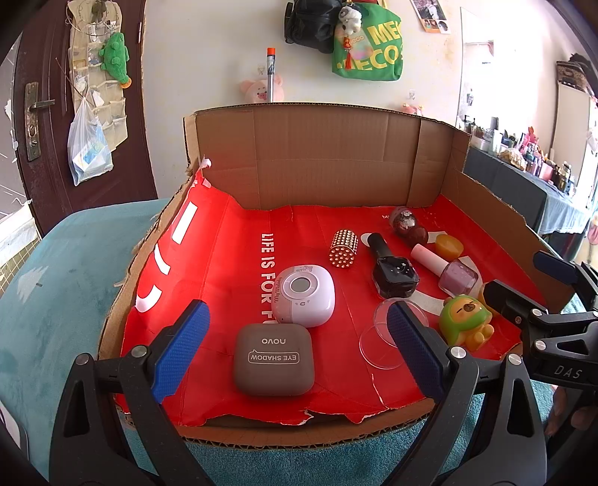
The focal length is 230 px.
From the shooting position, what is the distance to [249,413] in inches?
3.84

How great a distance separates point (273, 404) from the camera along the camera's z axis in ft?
0.350

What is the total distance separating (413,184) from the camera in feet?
0.971

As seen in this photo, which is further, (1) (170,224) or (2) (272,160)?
(2) (272,160)

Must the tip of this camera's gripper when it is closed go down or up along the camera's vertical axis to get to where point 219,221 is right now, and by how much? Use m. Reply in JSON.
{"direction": "up", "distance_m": 0.053}

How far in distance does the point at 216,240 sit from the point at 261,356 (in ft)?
0.410

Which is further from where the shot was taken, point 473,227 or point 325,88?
point 325,88

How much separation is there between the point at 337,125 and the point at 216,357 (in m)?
0.261

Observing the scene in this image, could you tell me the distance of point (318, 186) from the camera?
29.0 cm

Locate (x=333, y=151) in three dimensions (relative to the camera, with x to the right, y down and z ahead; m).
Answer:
(0.044, -0.106, 0.266)

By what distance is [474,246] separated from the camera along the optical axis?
0.234 m

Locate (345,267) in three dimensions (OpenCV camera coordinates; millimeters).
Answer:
(45, 27, 209)

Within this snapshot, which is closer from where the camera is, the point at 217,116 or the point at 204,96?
the point at 217,116

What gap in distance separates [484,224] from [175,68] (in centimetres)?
131.5

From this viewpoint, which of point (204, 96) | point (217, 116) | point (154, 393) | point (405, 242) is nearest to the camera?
point (154, 393)

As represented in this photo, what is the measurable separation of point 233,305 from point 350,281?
10.1 centimetres

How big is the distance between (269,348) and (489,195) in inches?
11.66

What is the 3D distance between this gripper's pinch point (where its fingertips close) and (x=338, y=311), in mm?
55

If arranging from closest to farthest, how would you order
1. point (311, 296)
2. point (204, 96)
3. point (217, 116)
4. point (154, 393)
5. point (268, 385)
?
point (154, 393) → point (268, 385) → point (311, 296) → point (217, 116) → point (204, 96)

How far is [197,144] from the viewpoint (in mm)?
234

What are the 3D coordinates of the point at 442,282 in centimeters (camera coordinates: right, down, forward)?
(13.8, 4.2, 18.5)

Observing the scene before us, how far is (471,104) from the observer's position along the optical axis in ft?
2.960

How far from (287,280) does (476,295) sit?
0.192 meters

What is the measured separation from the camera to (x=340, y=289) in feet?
0.622

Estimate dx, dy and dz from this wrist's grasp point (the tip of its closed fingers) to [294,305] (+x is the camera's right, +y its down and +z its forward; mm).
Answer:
(-1, 10, 19)

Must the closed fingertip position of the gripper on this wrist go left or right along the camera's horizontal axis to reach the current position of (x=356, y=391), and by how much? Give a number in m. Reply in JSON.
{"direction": "right", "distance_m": 0.037}

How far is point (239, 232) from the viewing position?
9.85 inches
